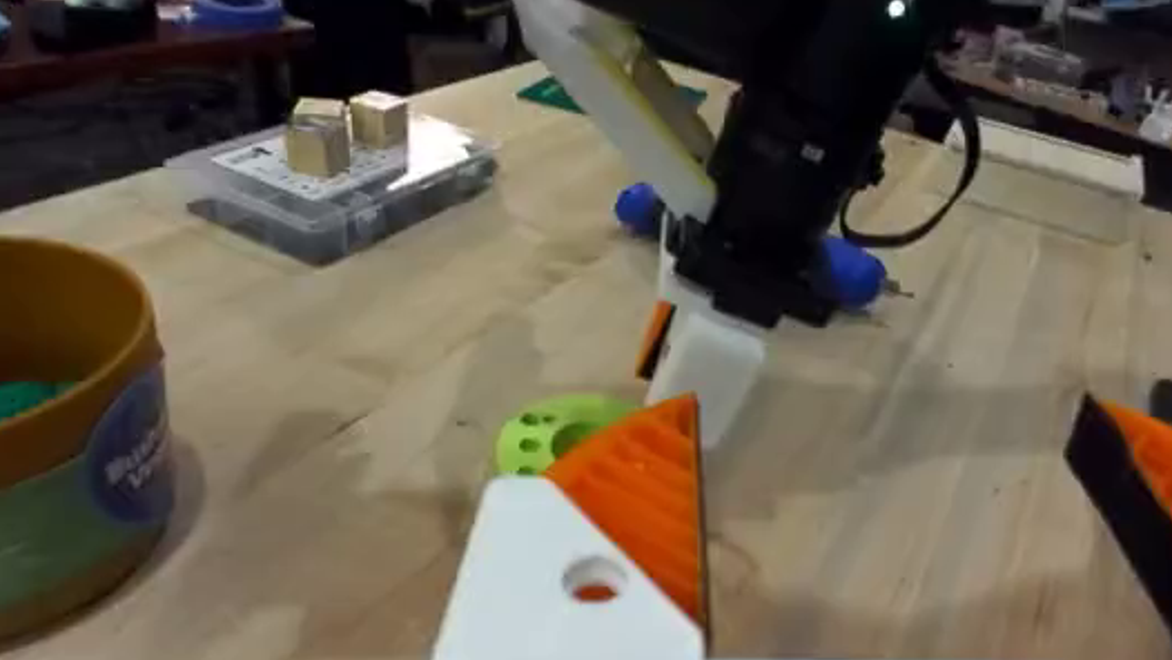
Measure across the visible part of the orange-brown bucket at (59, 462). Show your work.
Physical span ≈ 13.7 cm
Edges: (83, 250), (83, 605)
Apparent span = 605 - 250 = 355 px
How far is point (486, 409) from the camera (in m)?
0.432
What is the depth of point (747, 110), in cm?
27.4
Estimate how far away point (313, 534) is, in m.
0.349
